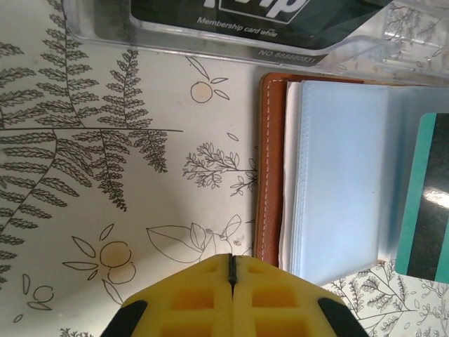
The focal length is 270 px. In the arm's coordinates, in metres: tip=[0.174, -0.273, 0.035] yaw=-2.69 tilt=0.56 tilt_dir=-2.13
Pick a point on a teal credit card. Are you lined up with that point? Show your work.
Teal credit card: at (423, 250)
Spot straight below the gripper: (206, 244)
Error right in the picture ≈ 0.107 m
Error up in the picture ≈ -0.016 m
Picture right, in the arm's axes = (cos(yaw), sin(yaw)) = (cos(-2.69), sin(-2.69)) = (-0.900, -0.436)
Picture up, in the arm's axes = (-sin(yaw), cos(yaw)) = (0.436, -0.900)
Move = error right × picture right + error up × picture up = 0.107 × (-0.900, -0.436) + (-0.016) × (0.436, -0.900) = (-0.103, -0.032) m
New position = tip + move = (0.174, -0.273) + (-0.103, -0.032) = (0.071, -0.305) m
Distance to move = √((-0.103)² + (-0.032)²) = 0.108 m
Lined up (within 0.02 m)? 0.108 ≥ 0.02, so no
